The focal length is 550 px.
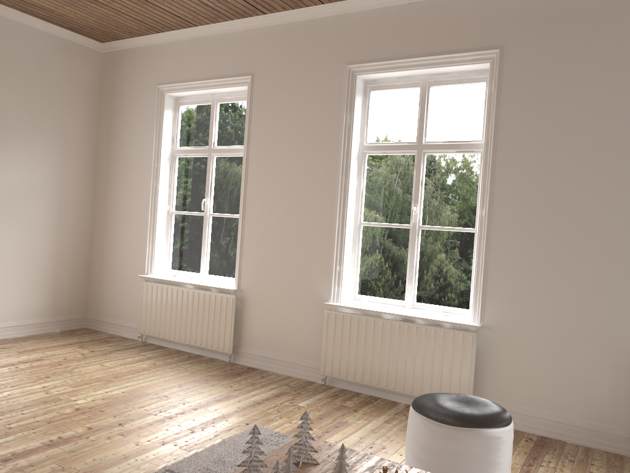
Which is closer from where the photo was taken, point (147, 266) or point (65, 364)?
point (65, 364)

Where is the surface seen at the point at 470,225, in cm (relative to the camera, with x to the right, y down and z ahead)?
(117, -9, 409)

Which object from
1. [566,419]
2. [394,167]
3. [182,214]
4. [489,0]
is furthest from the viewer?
[182,214]

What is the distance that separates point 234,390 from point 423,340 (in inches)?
57.4

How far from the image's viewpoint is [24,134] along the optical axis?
529 cm

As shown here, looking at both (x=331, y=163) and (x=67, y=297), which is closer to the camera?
(x=331, y=163)

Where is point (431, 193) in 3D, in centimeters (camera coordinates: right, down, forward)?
(91, -34, 425)

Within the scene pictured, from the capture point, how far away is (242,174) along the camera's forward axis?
4990 millimetres

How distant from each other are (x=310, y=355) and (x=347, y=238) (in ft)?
3.35

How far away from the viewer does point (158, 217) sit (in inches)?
219

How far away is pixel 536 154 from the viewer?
3.67m

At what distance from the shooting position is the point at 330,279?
445 cm

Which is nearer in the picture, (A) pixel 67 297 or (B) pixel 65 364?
(B) pixel 65 364

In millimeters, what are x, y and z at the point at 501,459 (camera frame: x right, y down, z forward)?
(872, 1042, 2557)

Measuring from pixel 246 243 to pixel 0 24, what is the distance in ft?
9.99

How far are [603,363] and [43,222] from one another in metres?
5.11

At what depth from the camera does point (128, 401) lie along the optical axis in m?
3.71

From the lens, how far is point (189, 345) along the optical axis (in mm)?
5131

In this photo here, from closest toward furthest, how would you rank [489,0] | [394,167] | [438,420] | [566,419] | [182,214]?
[438,420] → [566,419] → [489,0] → [394,167] → [182,214]

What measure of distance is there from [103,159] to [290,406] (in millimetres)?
3626

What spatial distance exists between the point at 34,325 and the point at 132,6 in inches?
127

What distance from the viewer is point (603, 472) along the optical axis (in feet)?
10.1

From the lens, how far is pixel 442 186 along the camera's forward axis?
421cm
